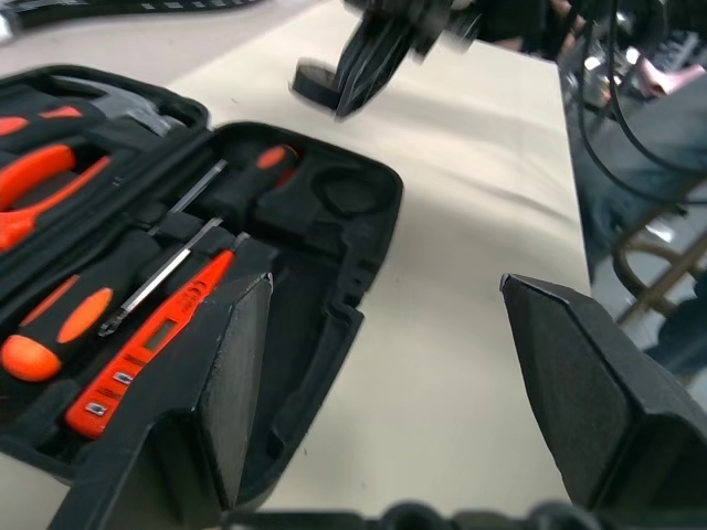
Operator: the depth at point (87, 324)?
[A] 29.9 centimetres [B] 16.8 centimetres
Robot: B
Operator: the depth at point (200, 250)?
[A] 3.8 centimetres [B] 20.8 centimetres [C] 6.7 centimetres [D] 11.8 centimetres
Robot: B
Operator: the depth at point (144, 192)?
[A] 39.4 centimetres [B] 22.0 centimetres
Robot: B
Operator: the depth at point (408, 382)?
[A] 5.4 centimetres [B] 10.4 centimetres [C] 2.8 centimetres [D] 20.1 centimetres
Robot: D
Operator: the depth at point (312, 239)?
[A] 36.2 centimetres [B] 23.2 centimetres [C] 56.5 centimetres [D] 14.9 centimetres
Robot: B
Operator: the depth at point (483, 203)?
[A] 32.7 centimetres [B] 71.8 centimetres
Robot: A
